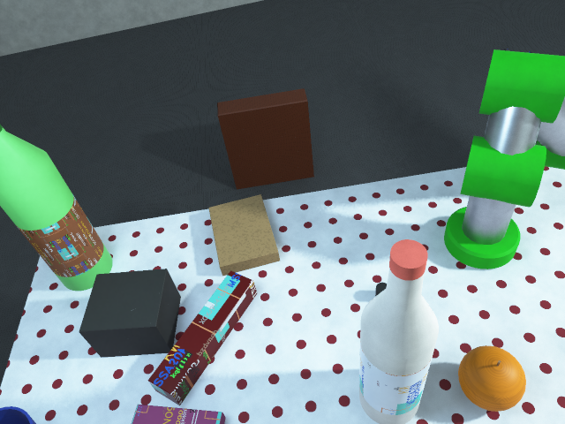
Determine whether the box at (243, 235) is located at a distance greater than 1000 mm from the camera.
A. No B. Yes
A
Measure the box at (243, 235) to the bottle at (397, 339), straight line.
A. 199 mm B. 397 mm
B
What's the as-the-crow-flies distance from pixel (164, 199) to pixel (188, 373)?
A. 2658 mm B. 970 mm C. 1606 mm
C
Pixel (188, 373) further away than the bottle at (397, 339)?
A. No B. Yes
B
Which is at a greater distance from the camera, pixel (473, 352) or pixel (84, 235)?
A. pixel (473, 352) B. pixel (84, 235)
B
